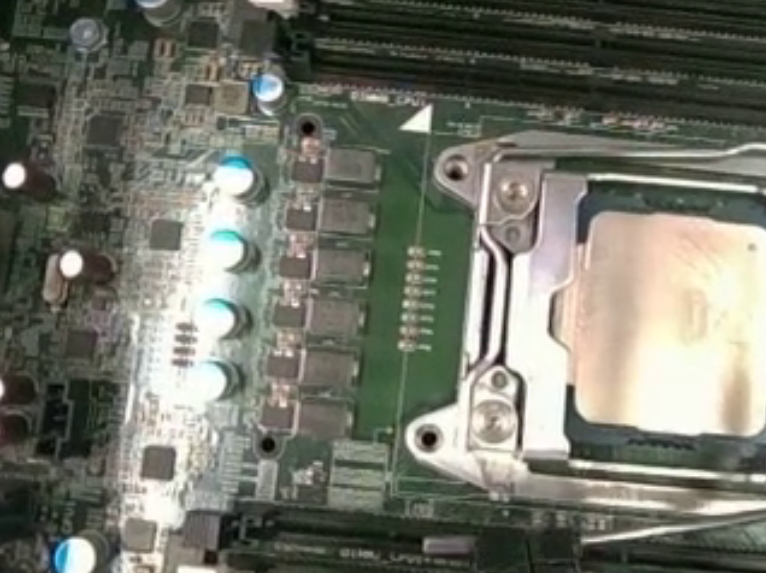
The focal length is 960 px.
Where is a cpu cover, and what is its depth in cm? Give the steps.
Location: (523, 302)
Endpoints: (653, 512), (667, 147)
Span in the image = sqrt((667 - 653)^2 + (512 - 147)^2) = 365 px
Actual span ≈ 7.5 cm
Depth = focal length * actual span / span in the image = 960 * 7.5 / 365 = 19.7 cm
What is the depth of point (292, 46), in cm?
19.2
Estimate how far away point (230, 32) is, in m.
0.205
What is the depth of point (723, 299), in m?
0.192
